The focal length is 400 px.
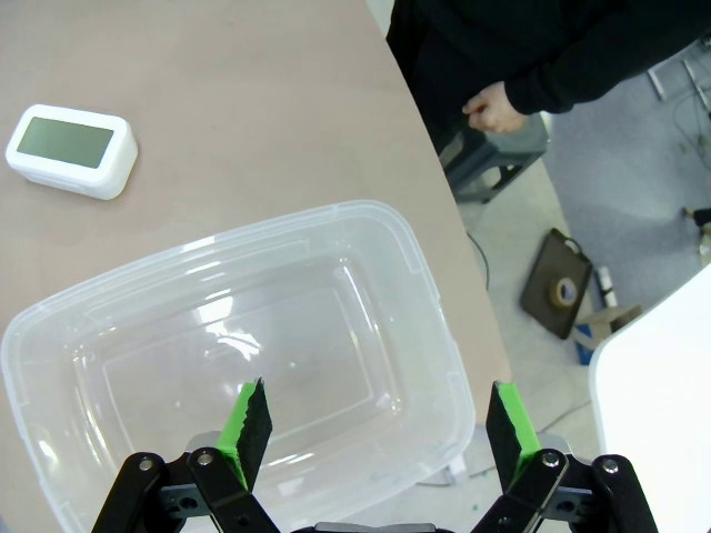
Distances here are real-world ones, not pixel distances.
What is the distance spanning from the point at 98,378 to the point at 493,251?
4.518 ft

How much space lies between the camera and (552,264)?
1480 millimetres

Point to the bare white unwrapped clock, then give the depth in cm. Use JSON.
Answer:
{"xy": [72, 149], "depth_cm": 29.1}

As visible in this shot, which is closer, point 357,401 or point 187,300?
point 187,300

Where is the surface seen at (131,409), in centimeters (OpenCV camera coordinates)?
(-20.3, 12.1, 31.1)

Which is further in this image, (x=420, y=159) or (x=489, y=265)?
(x=489, y=265)

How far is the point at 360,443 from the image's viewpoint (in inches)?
13.94

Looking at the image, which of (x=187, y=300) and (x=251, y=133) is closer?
(x=187, y=300)

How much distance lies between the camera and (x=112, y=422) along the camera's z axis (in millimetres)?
305

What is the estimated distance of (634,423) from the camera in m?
0.461

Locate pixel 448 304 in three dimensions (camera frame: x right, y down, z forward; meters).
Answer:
(0.093, 0.030, 0.399)

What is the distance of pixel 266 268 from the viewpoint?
34.3 centimetres

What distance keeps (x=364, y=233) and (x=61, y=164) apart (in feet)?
0.930

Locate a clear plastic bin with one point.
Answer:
(333, 212)

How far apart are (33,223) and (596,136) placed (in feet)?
7.384

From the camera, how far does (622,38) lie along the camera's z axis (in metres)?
0.351

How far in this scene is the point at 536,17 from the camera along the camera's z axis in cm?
41.3

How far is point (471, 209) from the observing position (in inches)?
57.01

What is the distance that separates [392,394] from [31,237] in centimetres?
39.4
